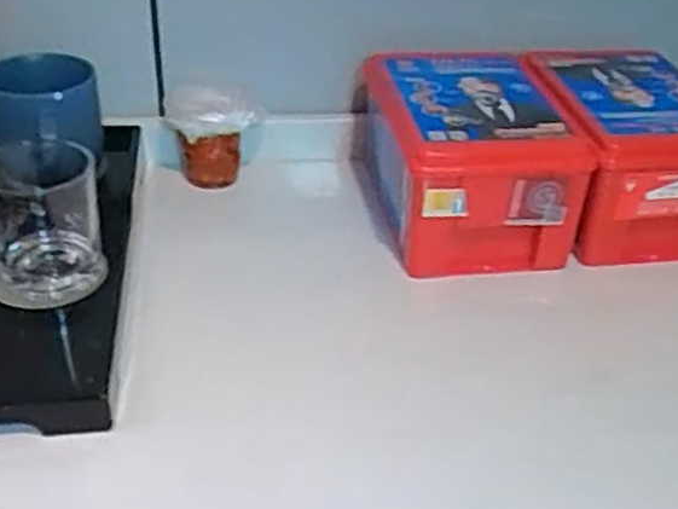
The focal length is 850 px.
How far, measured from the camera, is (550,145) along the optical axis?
61.8cm

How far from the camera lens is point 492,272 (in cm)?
66.2

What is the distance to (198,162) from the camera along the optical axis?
0.722 meters

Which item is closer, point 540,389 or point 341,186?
point 540,389

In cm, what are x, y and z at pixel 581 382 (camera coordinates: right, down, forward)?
(15.6, 8.2, 54.2)

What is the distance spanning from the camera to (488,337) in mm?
581

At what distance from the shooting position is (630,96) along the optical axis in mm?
733

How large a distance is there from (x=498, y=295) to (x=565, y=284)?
0.200ft

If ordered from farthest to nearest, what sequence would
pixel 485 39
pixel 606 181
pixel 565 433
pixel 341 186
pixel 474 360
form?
pixel 485 39
pixel 341 186
pixel 606 181
pixel 474 360
pixel 565 433

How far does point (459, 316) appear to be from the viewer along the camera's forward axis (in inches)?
23.77

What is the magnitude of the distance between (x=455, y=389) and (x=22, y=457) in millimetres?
253

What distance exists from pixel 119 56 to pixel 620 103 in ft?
1.529

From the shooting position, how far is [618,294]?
25.17 inches

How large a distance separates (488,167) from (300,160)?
23.9 cm

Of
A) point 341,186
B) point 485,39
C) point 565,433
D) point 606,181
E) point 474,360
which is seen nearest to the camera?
point 565,433

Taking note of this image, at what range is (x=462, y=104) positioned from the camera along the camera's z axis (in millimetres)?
671

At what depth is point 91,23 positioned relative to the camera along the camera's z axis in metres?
0.822

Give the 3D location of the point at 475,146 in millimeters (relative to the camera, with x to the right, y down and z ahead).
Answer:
(97, -77, 603)

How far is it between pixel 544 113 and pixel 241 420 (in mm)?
343

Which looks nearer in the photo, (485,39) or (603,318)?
(603,318)

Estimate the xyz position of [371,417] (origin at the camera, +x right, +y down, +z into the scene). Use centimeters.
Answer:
(2.0, 9.9, 52.0)

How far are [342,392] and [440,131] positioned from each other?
0.207 metres

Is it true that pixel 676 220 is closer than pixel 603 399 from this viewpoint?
No
